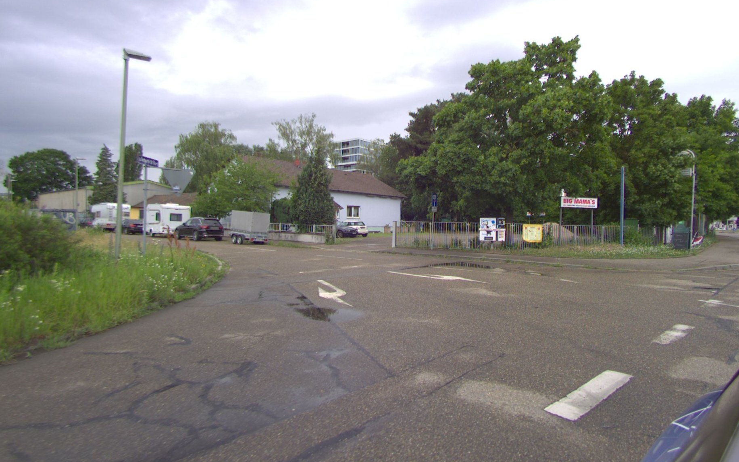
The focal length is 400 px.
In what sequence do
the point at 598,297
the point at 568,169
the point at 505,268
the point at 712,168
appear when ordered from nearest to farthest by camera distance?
the point at 598,297, the point at 505,268, the point at 568,169, the point at 712,168

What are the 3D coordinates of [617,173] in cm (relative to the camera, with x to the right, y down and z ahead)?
(1333, -297, 2173)

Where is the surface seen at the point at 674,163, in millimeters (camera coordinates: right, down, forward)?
(15329, -3242, 20323)

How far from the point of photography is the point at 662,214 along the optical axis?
2131 cm

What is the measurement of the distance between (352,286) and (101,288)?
5.01 m

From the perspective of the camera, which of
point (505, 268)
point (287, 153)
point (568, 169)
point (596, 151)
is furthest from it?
point (287, 153)

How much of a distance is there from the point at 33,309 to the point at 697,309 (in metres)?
10.5

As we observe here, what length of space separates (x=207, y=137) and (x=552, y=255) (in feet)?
234

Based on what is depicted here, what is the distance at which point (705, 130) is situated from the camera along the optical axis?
35206mm

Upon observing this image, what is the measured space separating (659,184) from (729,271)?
935cm

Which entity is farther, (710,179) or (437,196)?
(710,179)

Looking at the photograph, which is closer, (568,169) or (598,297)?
(598,297)

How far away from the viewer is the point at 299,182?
87.4ft

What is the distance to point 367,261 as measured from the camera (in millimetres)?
14985

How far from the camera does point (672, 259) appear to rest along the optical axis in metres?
15.6

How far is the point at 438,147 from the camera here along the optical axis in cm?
1882

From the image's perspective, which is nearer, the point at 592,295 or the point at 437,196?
the point at 592,295

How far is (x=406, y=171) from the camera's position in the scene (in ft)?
62.0

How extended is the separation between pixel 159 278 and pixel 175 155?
72.6 m

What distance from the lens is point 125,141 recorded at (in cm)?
919

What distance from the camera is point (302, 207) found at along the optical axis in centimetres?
2588

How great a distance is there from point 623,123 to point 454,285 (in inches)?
812

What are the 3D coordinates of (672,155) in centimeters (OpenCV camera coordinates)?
(1595, -386, 2128)
